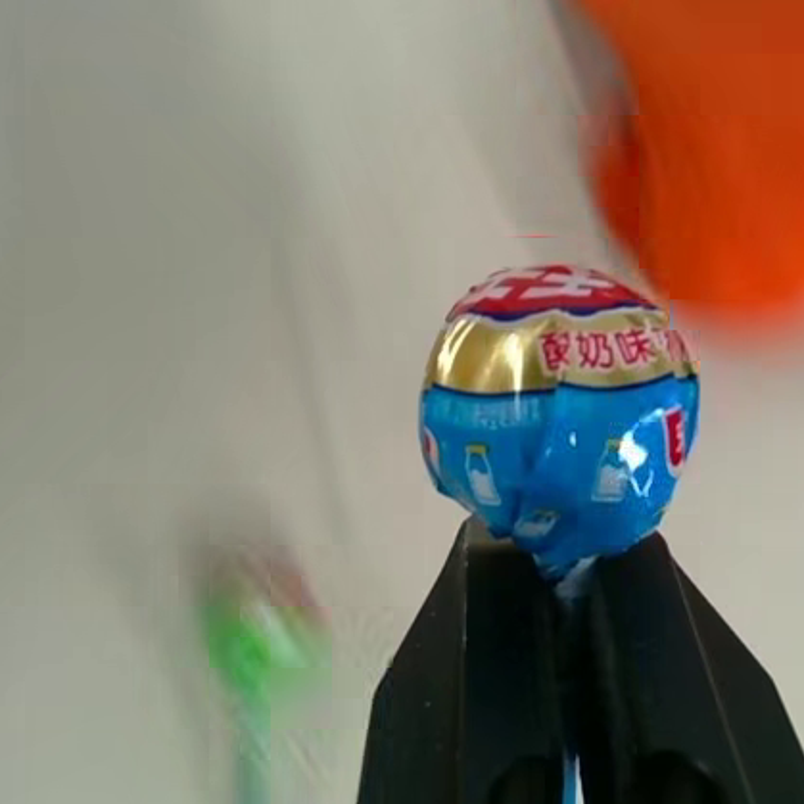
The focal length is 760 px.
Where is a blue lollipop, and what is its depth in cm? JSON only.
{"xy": [561, 417], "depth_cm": 6.7}
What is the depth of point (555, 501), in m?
0.07
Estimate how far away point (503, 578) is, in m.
0.07
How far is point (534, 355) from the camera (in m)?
0.07
